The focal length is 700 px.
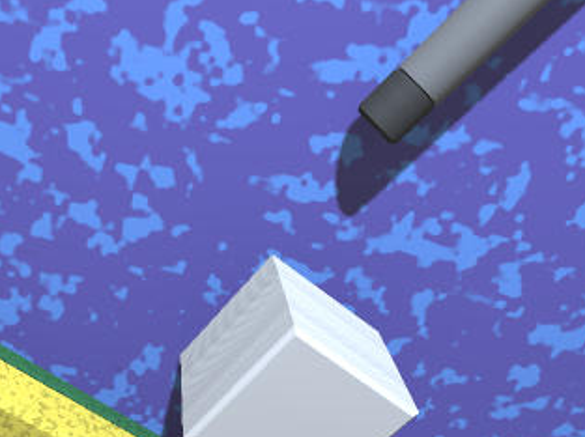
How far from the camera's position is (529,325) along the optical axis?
21.7 centimetres

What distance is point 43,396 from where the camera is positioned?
0.18 m

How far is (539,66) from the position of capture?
0.19 meters

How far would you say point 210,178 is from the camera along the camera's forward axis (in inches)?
7.25

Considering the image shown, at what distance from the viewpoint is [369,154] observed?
0.620ft

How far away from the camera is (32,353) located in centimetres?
19.5

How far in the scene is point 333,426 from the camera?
170 mm

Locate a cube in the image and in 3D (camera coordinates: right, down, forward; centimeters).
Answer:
[290, 387], at (-0.1, 4.0, 16.3)

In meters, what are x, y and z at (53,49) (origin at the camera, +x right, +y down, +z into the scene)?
(-0.057, -0.040, 0.166)

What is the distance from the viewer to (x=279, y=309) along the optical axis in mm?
170
